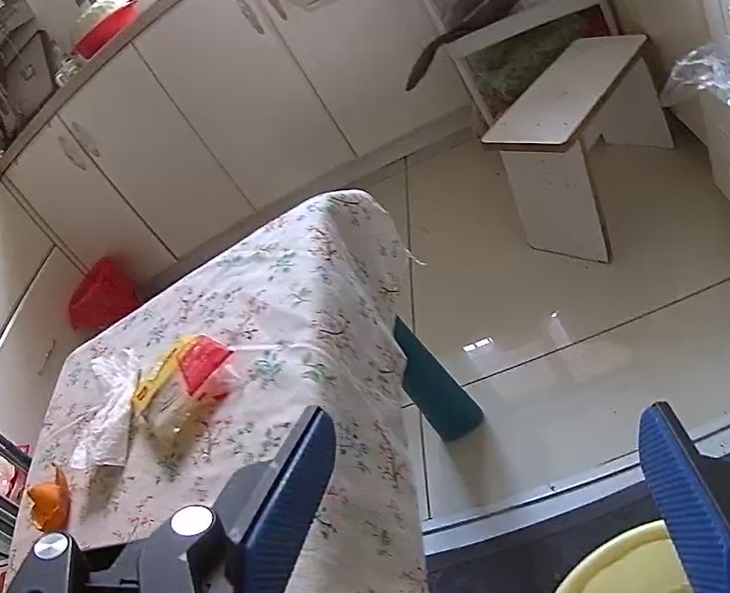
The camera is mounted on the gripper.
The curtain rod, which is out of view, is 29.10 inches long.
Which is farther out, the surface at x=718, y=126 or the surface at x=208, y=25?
The surface at x=208, y=25.

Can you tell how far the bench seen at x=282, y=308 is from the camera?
17.8 inches.

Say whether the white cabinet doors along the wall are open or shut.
The white cabinet doors are shut.

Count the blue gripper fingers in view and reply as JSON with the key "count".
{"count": 2}

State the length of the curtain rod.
29.10 inches

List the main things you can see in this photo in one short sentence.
There is a table with a floral cloth, plastic packaging, a small white bench, white cabinets, a teal table leg, a red bag-like item, part of a yellow container and two gripper fingers.

